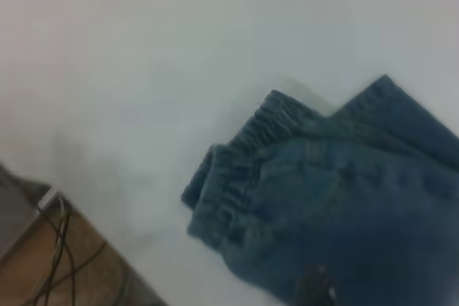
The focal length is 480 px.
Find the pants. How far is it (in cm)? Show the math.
Pixel: (372, 218)
Opposite edges: (279, 298), (434, 117)
Size in the image = √((434 − 279)² + (298 − 117)²) = 238 px
Physical size ≈ 23.3 cm
Distance from the camera = focal length × physical size ÷ size in the image = 480 × 23.3 ÷ 238 = 47.0 cm
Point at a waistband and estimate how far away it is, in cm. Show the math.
Pixel: (237, 178)
Opposite edges: (208, 244), (238, 154)
Size in the image = √((238 − 208)² + (244 − 154)²) = 95 px
Physical size ≈ 9.6 cm
Distance from the camera = focal length × physical size ÷ size in the image = 480 × 9.6 ÷ 95 = 48.5 cm
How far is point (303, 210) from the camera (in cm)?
47.0
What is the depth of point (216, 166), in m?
0.494
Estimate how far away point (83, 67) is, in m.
0.541
